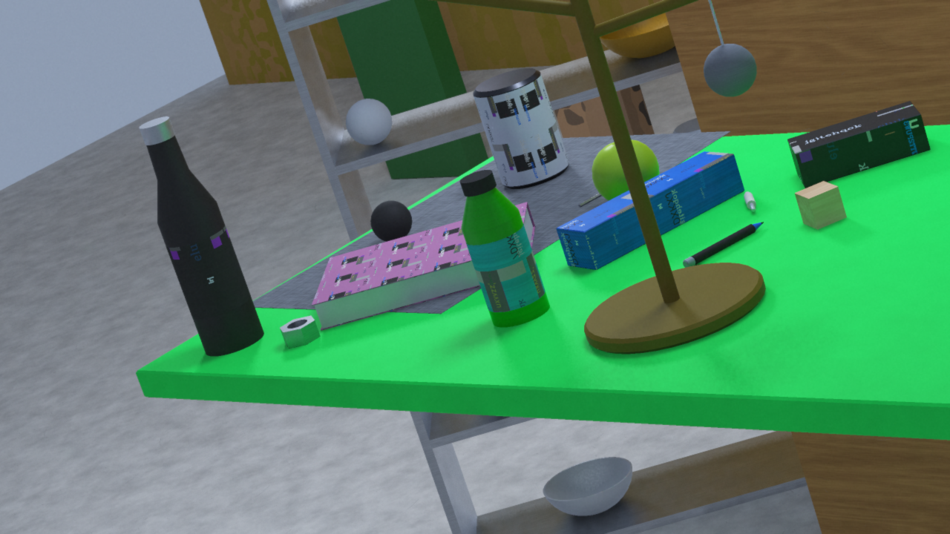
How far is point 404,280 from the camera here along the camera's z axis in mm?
2414

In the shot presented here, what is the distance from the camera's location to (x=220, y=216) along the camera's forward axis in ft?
8.022

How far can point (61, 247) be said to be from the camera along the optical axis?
659.5 cm

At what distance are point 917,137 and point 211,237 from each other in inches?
26.26

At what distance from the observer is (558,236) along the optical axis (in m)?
2.376

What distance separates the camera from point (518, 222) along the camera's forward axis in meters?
2.257

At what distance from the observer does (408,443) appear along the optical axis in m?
4.467

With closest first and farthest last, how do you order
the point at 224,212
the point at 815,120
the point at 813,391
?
the point at 813,391
the point at 815,120
the point at 224,212

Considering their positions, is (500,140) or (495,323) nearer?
(495,323)

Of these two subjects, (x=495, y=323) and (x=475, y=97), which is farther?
(x=475, y=97)

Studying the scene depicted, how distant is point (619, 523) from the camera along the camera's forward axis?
3831 mm

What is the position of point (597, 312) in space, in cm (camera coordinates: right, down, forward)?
(10.5, 3.9, 219.2)

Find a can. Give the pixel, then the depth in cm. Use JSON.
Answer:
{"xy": [521, 128], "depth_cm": 265.1}

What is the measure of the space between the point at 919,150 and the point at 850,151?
0.212 feet

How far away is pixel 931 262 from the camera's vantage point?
82.38 inches

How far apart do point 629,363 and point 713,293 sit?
0.106 m

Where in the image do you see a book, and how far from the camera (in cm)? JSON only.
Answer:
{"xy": [399, 274], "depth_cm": 243.2}

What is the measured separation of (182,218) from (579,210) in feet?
1.309

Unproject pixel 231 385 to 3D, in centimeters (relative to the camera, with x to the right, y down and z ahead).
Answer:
(-22.7, 11.1, 240.1)
